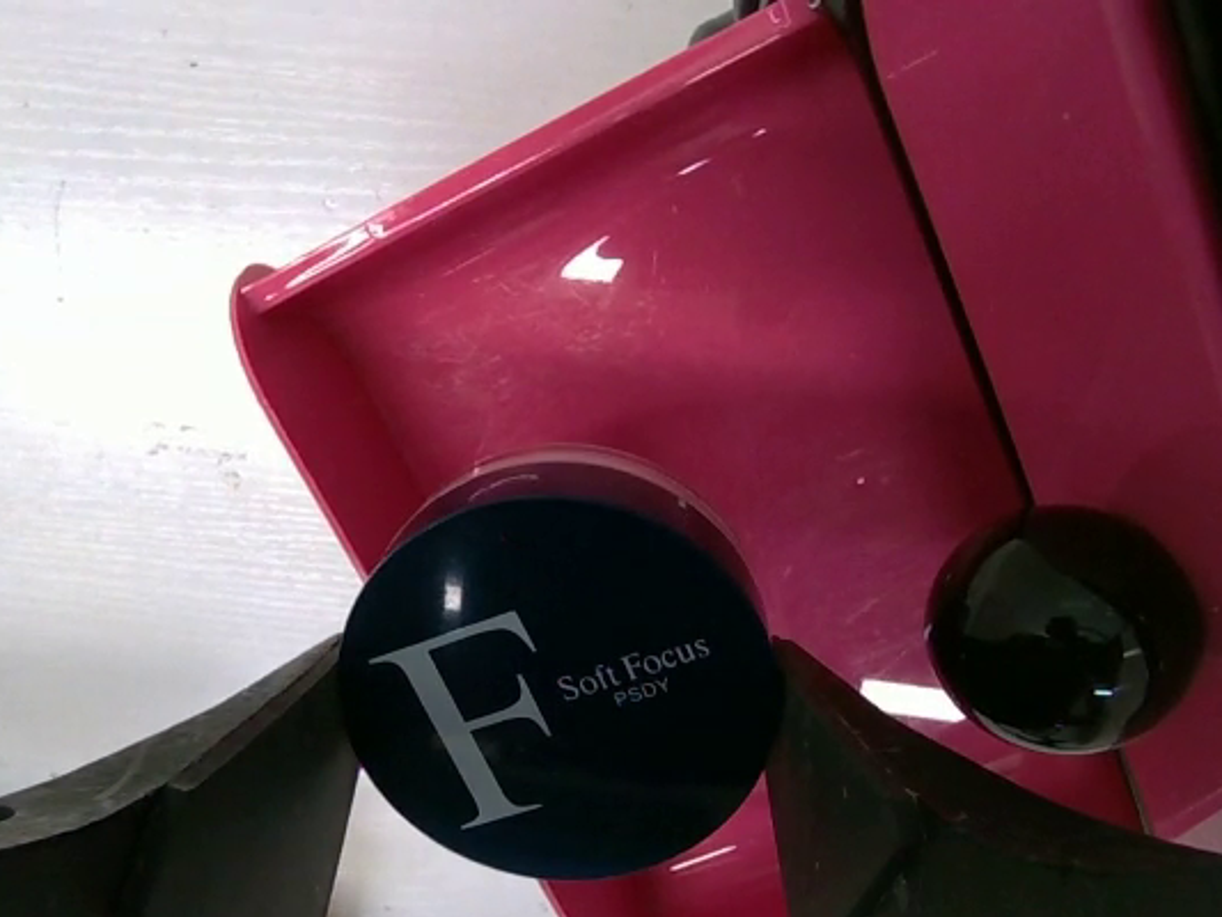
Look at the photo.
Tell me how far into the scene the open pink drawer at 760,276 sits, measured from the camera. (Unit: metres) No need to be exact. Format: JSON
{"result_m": 0.22}

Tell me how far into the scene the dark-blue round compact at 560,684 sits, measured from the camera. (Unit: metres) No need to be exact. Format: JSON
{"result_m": 0.13}

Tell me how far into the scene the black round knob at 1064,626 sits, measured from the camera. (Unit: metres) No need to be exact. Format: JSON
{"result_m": 0.11}

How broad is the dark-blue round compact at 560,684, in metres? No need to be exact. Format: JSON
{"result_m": 0.06}

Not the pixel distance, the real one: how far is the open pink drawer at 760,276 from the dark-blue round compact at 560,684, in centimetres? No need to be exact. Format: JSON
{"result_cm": 14}

